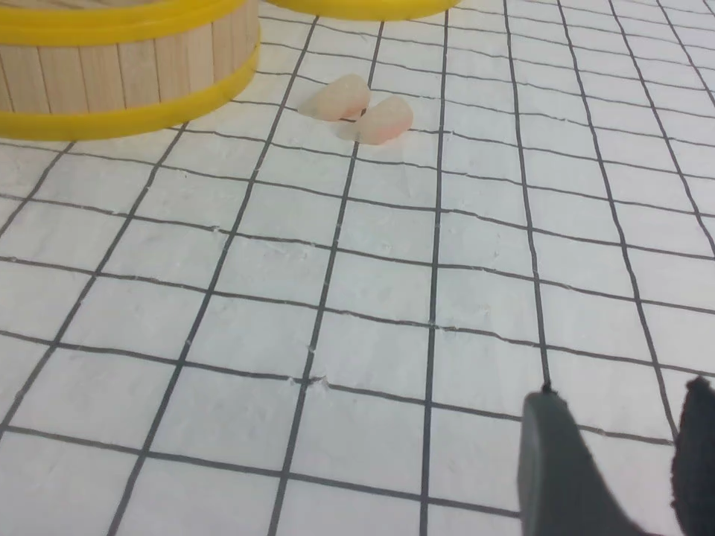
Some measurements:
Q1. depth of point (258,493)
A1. I'd say 223 mm.

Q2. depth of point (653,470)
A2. I'd say 247 mm.

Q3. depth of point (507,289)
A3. I'd say 311 mm.

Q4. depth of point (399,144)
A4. I'd say 394 mm.

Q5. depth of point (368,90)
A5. I'd say 431 mm.

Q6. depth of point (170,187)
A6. I'd say 339 mm.

